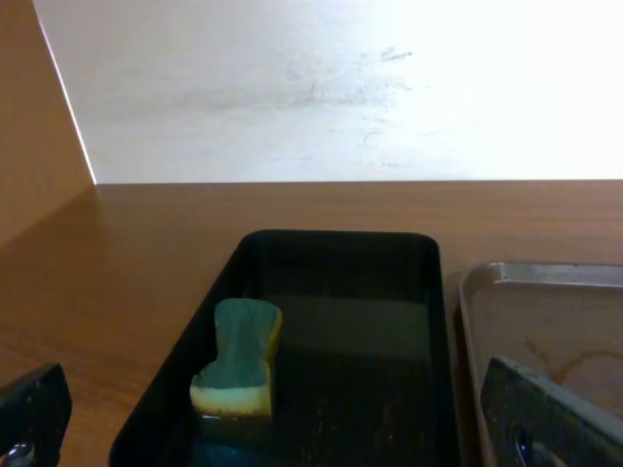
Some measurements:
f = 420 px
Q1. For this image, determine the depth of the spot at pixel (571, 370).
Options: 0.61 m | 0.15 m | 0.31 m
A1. 0.31 m

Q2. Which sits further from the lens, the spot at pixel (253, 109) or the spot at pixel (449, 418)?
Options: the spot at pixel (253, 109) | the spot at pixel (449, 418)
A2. the spot at pixel (253, 109)

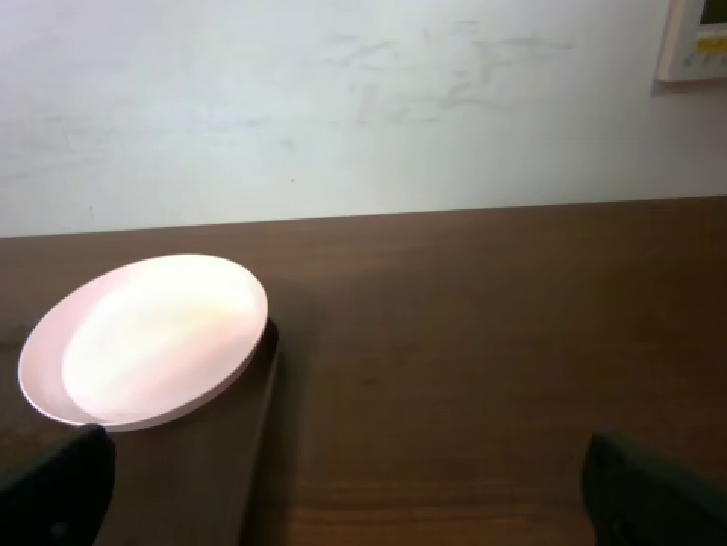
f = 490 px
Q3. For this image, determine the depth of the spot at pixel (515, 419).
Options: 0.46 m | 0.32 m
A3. 0.32 m

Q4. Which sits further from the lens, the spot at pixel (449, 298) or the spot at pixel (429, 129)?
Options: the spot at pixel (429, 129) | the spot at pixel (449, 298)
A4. the spot at pixel (429, 129)

